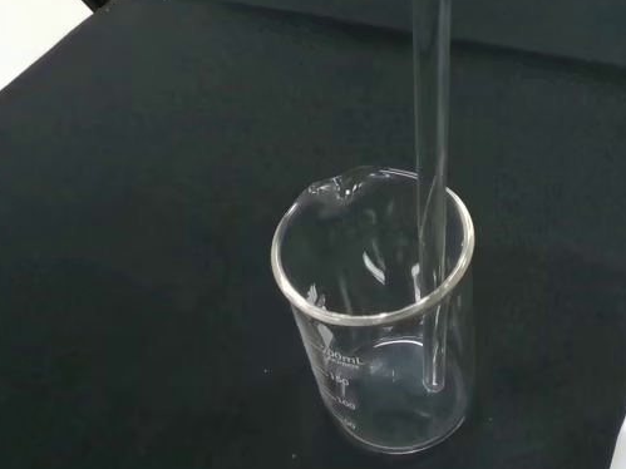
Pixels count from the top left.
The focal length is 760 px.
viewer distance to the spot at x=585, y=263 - 0.346 m
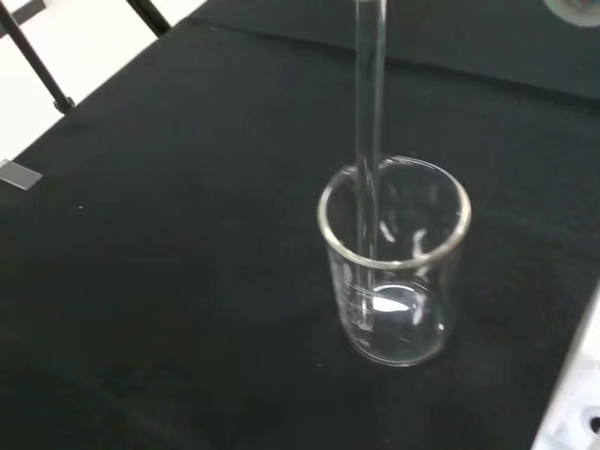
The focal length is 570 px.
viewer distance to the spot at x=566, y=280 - 0.334 m
